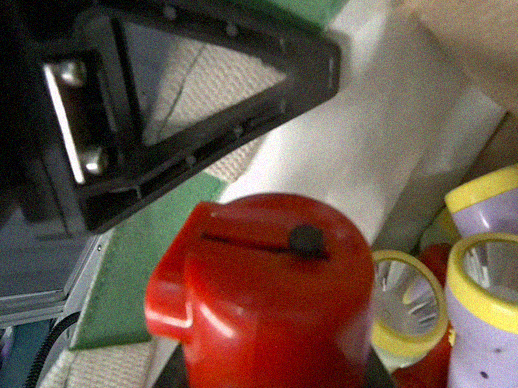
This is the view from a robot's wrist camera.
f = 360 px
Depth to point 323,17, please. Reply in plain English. Estimated at 9.5 centimetres.
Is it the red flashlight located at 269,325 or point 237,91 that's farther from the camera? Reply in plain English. Point 237,91, I'd say.
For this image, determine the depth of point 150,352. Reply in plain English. Approximately 14.5 centimetres.
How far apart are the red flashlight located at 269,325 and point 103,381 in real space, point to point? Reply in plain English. Roughly 10.7 centimetres in a straight line.
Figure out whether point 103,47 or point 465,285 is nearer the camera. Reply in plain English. Point 103,47 sits closer.
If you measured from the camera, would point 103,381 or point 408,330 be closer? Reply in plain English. It's point 103,381.
